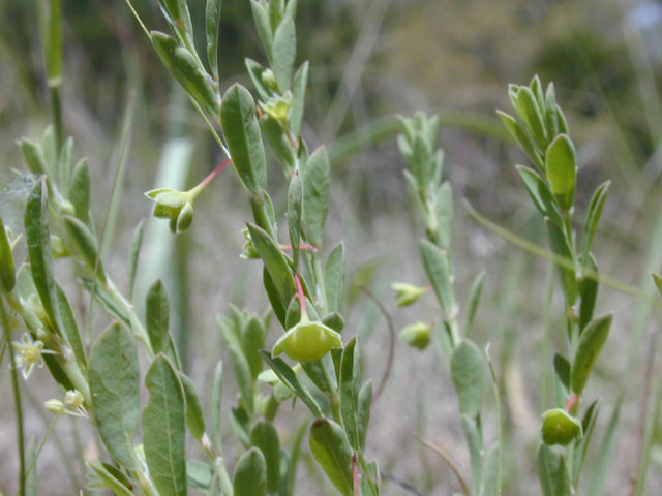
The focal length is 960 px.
The green seed capsule seen at column 307, row 341 or the yellow-green flower bud seen at column 173, row 207, farther from camera? Tell me briefly.
Answer:
The yellow-green flower bud.
Say the depth of the point at column 1, row 244. Measure in cm. Tell me briefly.
Answer:
About 10.1 centimeters from the camera.
Can you tell how far the green leaf seen at column 40, row 249 is from the camera? Measure in cm. Tell me briefly.
Answer:
Its depth is about 10.3 centimeters.
Given the point at column 272, row 121 and the point at column 113, row 355, return the one closer to the camera. Tell me briefly.
Answer:
The point at column 113, row 355 sits closer.
Guess how far the reddish stem seen at column 300, row 295 is from the lens. Measure in cm. Tell me briefly.
Answer:
I'd estimate 10.4 centimeters.
the yellow flower seen at column 28, row 354 further than 5 centimeters from cam
Reply YES or NO.
Answer:
YES
